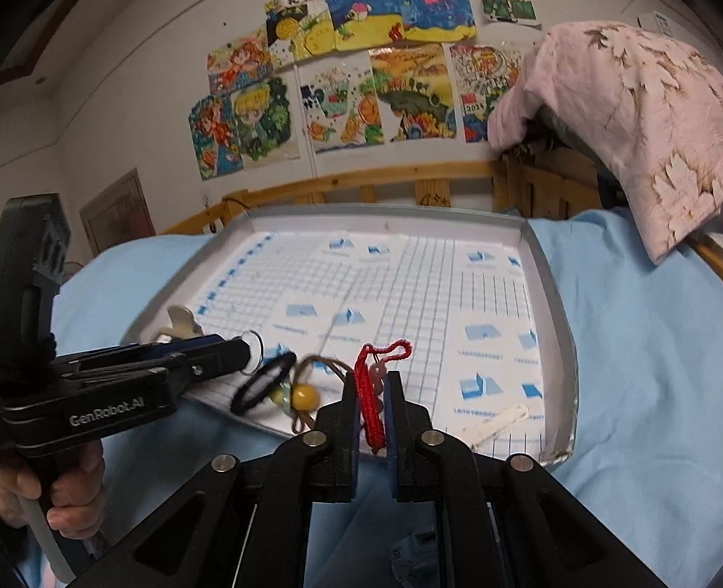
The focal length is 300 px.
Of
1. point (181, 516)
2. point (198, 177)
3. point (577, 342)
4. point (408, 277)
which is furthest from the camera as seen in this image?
point (198, 177)

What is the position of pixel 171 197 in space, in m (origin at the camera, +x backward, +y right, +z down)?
(-1.199, -0.945, -0.492)

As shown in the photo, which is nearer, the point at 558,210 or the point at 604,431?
the point at 604,431

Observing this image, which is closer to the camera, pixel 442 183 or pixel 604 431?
pixel 604 431

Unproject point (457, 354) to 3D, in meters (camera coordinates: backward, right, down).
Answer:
(-0.192, 0.066, 0.041)

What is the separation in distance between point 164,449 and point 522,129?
83.1 centimetres

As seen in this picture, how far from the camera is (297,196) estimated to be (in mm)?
1047

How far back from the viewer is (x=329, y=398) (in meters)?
0.178

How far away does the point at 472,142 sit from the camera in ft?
2.854

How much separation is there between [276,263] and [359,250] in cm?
9.0

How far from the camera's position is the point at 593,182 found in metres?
0.414

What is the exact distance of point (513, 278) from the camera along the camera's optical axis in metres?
0.245

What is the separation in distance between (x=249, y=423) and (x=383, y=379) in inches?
3.60

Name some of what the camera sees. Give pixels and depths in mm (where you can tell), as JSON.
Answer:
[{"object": "red braided cord bracelet", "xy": [370, 400]}, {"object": "yellow bead", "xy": [303, 396], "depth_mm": 167}]

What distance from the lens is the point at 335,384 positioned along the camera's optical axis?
18.7 centimetres

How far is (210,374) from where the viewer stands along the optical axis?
0.449 feet

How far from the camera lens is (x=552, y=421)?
0.434 ft

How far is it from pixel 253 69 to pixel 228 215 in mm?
612
